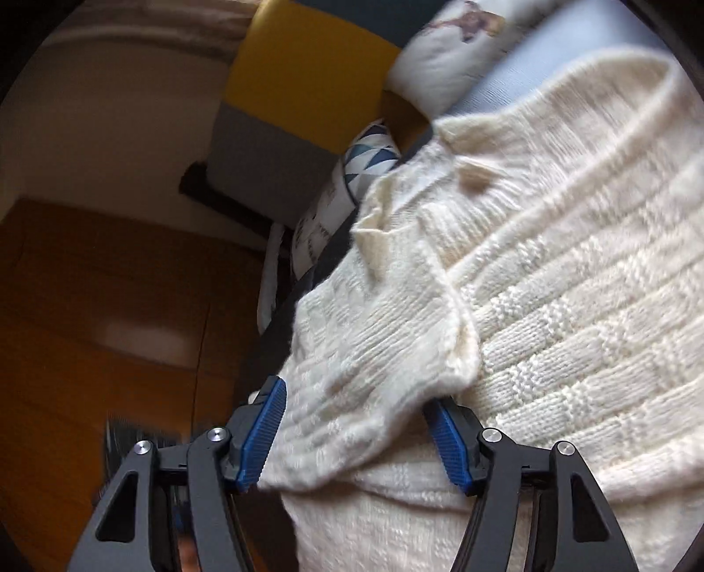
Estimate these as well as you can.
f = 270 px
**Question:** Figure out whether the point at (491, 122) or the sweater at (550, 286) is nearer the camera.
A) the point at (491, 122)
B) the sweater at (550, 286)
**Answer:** B

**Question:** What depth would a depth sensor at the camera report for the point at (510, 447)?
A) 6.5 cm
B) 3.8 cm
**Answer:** A

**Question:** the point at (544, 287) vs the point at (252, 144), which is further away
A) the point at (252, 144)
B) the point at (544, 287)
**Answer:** A

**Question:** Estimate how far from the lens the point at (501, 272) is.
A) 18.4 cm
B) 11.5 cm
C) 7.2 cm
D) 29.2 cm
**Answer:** B

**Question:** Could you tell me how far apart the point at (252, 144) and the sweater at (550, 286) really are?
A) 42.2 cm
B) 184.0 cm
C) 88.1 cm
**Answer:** C

